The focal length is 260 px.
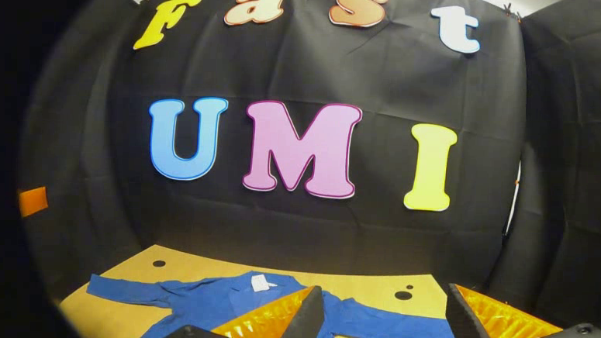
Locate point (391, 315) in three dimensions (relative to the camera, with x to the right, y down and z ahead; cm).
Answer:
(20.8, 43.9, 51.5)

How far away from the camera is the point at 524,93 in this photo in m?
0.633

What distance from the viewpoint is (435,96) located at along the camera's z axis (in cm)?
70.0

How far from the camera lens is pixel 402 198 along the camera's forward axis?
28.69 inches

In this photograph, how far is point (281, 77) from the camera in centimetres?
76.7

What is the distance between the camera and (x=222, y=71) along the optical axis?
0.804m

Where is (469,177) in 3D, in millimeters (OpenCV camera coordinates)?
(561, 26, 692)

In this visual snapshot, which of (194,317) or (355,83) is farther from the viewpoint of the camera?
(355,83)

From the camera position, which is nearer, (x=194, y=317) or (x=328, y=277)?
(x=194, y=317)

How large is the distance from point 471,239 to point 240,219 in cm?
83.4

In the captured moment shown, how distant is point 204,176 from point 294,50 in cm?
56.0

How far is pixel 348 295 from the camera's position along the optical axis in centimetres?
65.2

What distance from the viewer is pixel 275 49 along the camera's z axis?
769 millimetres

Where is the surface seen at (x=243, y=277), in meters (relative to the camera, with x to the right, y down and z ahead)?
(-0.218, 0.400, 0.761)

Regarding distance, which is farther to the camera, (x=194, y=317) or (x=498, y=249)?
(x=498, y=249)

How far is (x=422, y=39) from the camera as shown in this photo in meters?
0.697

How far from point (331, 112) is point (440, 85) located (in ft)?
1.263

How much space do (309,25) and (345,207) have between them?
28.66 inches

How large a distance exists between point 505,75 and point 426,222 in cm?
72.7

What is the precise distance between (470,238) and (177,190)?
110.1cm

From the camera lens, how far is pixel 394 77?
2.350ft
